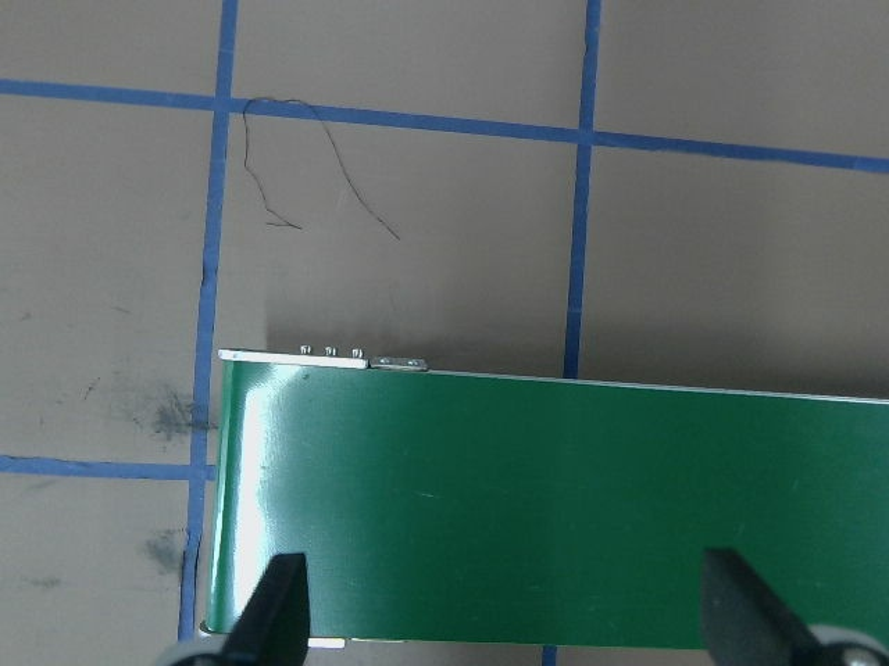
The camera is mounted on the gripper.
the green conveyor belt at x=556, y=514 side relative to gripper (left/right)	Right
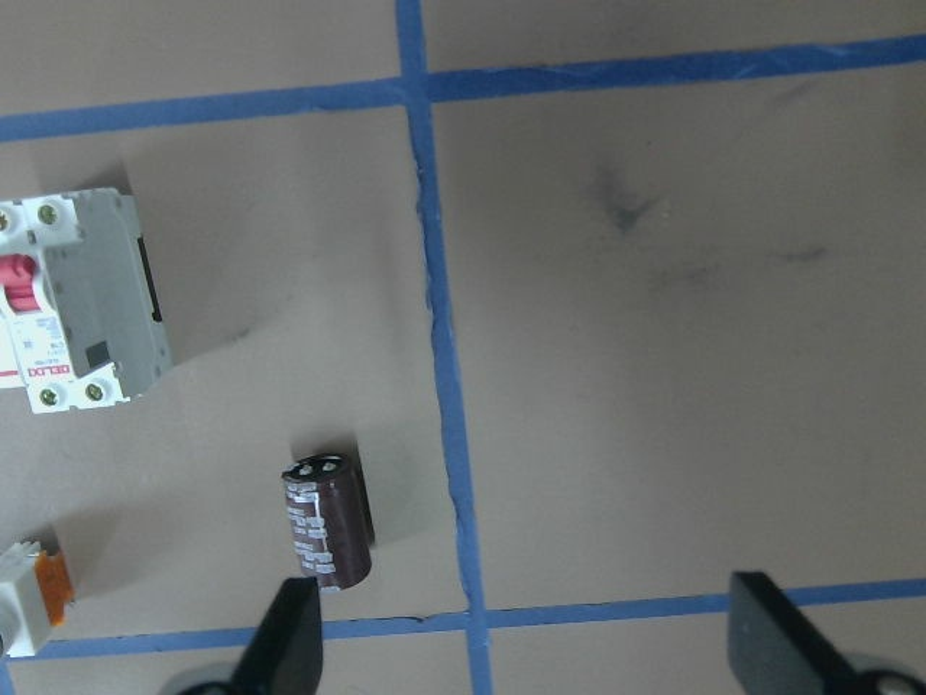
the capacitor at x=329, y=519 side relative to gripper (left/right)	Left
